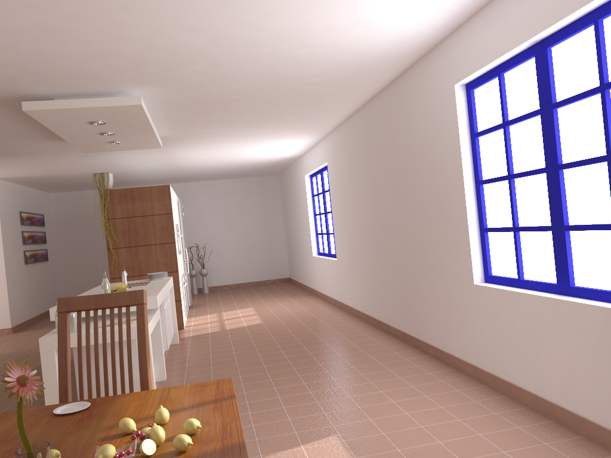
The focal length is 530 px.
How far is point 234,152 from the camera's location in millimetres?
8217

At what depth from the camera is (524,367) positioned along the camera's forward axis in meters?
3.27

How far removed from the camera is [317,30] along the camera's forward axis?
342cm

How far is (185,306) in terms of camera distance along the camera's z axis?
7.79 metres

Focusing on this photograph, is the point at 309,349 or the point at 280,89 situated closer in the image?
the point at 280,89

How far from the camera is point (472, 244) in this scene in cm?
379

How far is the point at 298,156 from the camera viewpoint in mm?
9434

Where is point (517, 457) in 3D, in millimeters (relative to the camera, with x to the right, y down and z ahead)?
(1046, 1128, 2609)

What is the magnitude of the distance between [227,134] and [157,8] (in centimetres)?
383

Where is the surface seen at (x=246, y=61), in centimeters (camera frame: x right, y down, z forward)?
(-43, -124, 391)

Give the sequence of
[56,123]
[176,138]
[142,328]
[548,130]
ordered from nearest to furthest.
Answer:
[142,328] → [548,130] → [56,123] → [176,138]

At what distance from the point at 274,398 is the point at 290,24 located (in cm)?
260

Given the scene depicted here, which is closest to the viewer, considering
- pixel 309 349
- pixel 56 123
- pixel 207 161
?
pixel 56 123

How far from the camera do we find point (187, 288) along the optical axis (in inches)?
364

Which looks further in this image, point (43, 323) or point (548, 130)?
point (43, 323)

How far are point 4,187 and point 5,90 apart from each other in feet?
17.8

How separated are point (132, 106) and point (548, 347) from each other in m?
3.52

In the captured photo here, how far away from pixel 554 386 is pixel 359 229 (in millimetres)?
3622

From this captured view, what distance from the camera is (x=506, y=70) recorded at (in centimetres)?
329

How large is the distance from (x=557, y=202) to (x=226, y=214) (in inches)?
381

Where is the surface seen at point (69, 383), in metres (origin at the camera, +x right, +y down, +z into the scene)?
(-0.88, 0.58, 1.98)

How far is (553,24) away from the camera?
2.71m

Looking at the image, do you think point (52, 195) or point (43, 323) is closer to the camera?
point (43, 323)
